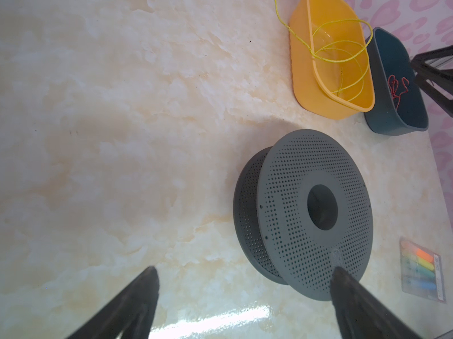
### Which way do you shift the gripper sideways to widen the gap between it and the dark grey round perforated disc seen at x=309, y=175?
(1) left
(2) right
1

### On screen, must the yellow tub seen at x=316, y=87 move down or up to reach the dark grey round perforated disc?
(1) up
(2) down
2

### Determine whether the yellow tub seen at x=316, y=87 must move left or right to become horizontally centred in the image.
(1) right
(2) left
2

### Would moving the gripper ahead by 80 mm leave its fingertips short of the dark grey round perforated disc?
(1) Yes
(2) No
1

